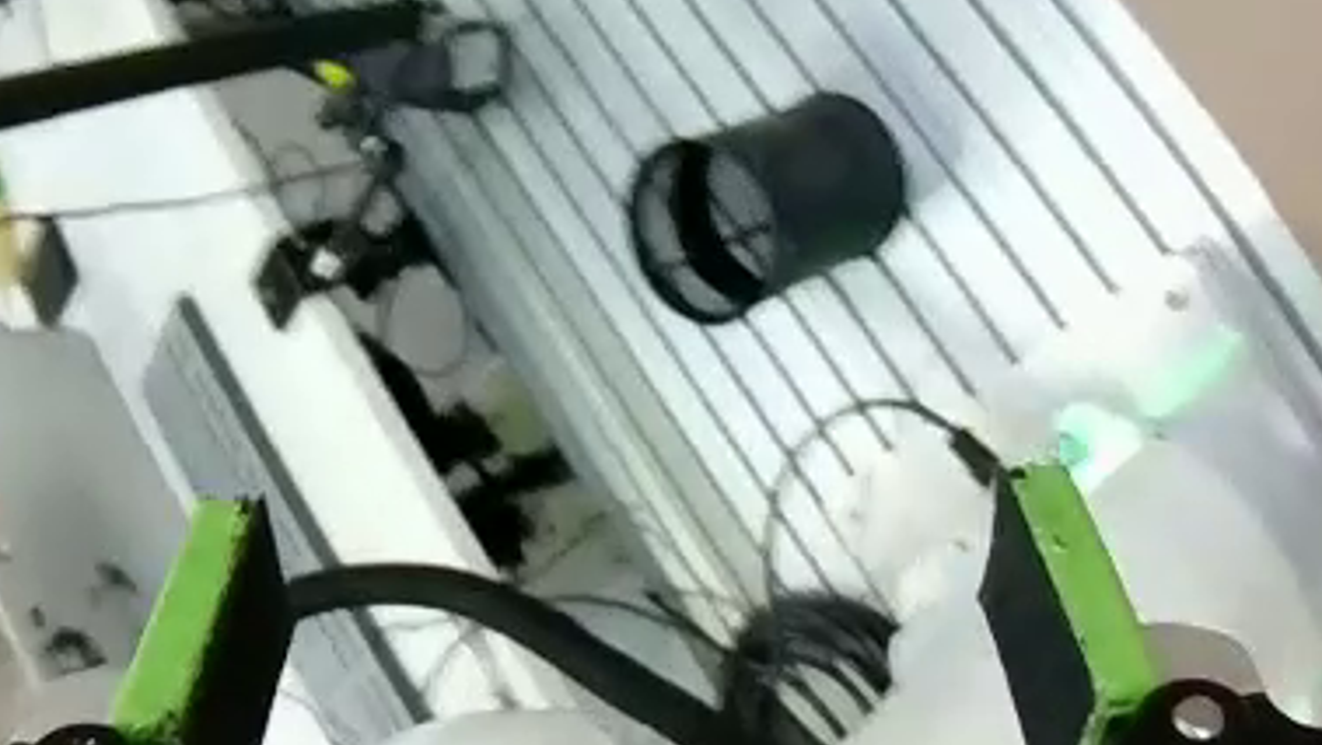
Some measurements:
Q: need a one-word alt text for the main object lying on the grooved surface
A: Cylinder
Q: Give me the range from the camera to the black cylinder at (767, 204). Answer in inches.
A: 19.8 in
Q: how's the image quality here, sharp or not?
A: It's soft and blurry, with bright washed-out areas on the light surfaces.
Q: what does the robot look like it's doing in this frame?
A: The open gripper seems to be lining up to pick up the black cylinder lying on the grooved surface.
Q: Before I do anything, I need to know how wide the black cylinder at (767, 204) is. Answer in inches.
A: 2.8 in
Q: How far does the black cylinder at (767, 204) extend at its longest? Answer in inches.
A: 5.0 in
